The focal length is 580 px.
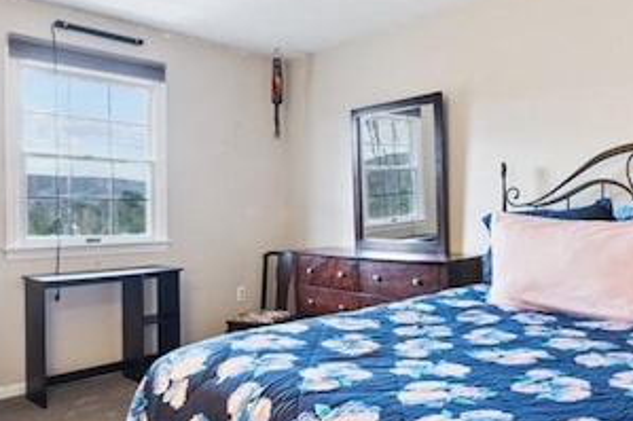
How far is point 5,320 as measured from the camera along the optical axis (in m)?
3.67

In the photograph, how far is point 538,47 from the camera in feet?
9.96

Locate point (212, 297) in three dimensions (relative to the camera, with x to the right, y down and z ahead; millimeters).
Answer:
(-738, 654, 4528)

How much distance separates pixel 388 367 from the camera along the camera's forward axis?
4.58ft

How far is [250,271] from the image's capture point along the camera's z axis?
4730mm

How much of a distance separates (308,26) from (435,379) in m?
3.21

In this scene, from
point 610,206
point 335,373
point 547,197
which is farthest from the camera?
point 547,197

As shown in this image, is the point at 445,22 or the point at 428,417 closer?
the point at 428,417

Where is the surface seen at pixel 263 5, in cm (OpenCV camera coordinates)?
(-29, -125, 365)

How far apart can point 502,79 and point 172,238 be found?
8.29ft

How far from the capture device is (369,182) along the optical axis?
4.06 metres

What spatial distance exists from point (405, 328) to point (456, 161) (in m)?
1.87

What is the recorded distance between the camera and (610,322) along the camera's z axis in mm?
1750

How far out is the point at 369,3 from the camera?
353cm

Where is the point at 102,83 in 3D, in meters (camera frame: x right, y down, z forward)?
(-1.36, -0.83, 4.09)

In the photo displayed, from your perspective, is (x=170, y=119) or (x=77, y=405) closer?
(x=77, y=405)

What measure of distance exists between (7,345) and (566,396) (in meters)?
3.44

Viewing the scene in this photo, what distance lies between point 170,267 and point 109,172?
0.75 meters

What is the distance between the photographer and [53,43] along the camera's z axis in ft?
12.5

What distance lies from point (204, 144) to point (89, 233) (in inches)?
39.2

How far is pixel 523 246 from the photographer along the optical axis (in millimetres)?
2072

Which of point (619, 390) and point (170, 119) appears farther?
point (170, 119)

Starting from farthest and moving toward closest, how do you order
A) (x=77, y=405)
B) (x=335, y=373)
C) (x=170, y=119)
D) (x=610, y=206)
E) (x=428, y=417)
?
(x=170, y=119), (x=77, y=405), (x=610, y=206), (x=335, y=373), (x=428, y=417)
